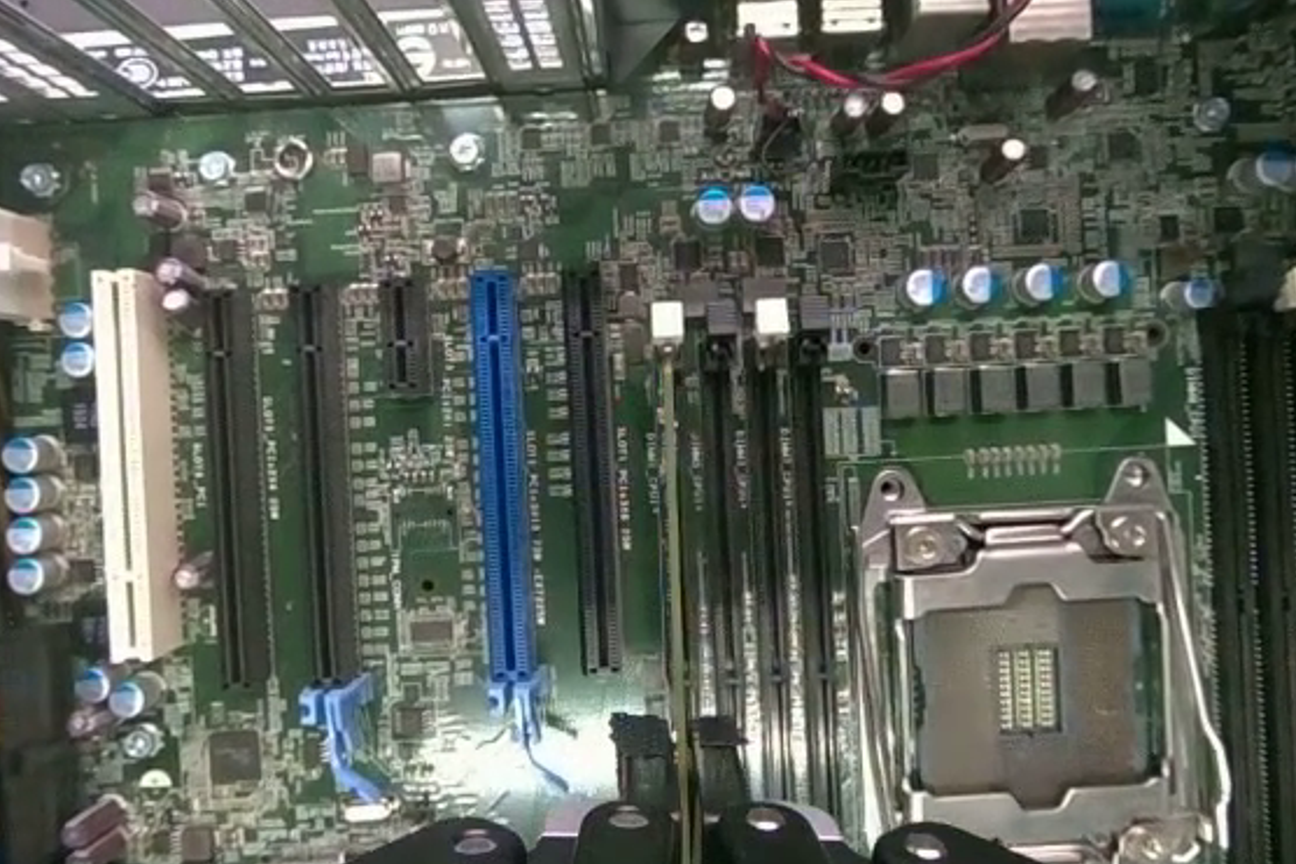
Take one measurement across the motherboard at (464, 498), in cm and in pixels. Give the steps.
Real span ≈ 26.4 cm
Opposite edges: (59, 514), (1205, 471)
Span in pixels = √((1205 − 59)² + (514 − 471)²) = 1147 px
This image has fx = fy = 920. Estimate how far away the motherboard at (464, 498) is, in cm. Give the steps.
Distance from the camera = focal length × real span / span in pixels = 920 × 26.4 / 1147 = 21.2 cm
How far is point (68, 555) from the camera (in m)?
0.21
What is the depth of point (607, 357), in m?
0.21
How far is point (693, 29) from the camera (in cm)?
19.9
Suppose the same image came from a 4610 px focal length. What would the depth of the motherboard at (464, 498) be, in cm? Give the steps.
Distance from the camera = focal length × real span / span in pixels = 4610 × 26.4 / 1147 = 106.1 cm
